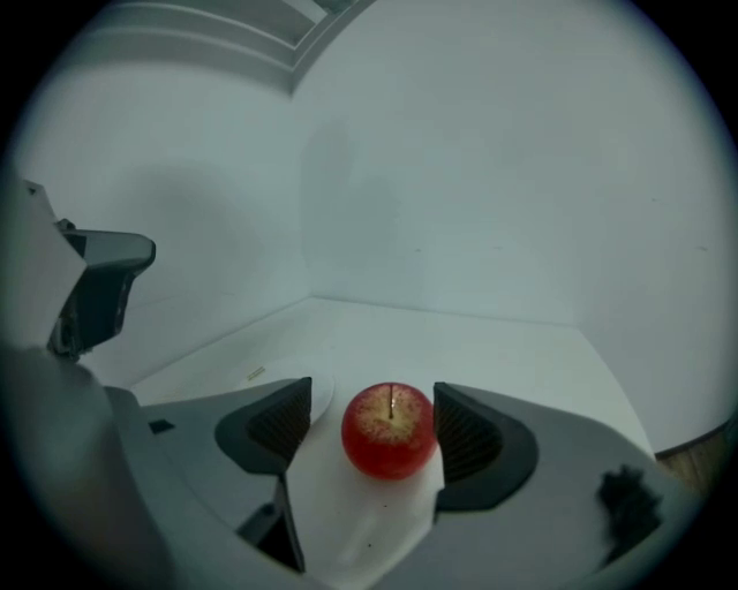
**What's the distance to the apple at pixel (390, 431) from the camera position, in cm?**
about 10.8cm

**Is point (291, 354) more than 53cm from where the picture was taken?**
no

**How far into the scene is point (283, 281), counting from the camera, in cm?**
about 55.5cm

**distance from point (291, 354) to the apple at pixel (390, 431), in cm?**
about 26.7cm

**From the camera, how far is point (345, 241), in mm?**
about 490mm

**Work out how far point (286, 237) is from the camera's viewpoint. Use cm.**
about 54.6cm

